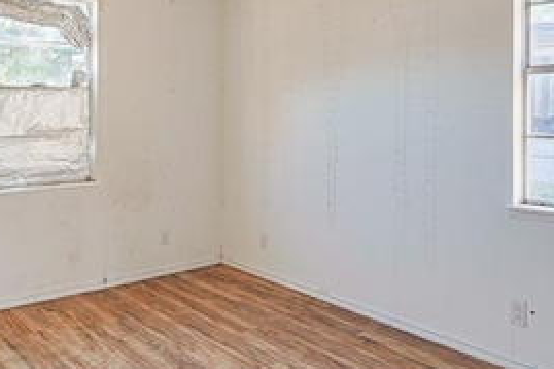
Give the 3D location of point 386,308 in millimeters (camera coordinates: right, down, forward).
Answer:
(687, 763, 4030)

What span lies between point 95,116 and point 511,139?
2.95 meters

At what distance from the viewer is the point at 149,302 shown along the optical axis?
4350 millimetres

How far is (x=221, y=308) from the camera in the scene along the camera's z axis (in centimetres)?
425

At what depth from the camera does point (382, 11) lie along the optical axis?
3798 mm

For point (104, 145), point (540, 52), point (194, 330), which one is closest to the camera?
point (540, 52)

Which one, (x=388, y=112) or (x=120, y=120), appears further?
(x=120, y=120)

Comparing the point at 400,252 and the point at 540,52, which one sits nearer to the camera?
the point at 540,52

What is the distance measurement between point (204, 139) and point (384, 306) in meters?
2.11

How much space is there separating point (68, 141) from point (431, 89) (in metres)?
2.66

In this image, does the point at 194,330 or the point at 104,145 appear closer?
the point at 194,330

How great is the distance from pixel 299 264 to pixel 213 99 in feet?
5.34

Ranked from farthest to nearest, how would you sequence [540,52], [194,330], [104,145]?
[104,145], [194,330], [540,52]

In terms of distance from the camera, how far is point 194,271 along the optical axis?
202 inches

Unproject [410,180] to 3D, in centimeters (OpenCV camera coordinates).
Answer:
(82, -5, 377)

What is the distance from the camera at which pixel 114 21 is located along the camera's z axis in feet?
14.6

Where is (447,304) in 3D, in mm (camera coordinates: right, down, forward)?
(981, 664, 3663)

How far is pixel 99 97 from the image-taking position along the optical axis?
14.6 ft

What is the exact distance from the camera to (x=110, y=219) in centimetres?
465

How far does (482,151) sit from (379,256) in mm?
1043

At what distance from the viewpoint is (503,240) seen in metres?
3.34

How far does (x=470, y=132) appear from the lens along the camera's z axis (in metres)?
3.41

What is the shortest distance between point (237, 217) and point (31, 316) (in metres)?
1.87
